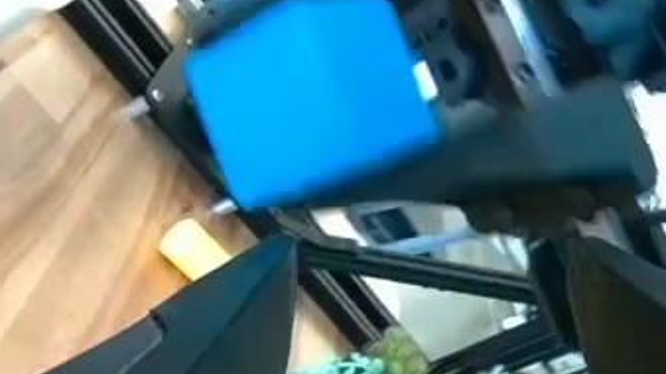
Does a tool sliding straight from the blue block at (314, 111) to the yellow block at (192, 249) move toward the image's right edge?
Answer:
no
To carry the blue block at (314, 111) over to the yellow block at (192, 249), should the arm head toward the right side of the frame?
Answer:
no
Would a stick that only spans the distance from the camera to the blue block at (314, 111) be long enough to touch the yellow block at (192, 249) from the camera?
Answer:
no
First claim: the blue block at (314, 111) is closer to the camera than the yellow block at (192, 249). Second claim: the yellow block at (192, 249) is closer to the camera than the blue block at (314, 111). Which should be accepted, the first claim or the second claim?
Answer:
the first claim
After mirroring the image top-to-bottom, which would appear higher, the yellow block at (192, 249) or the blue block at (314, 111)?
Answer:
the yellow block
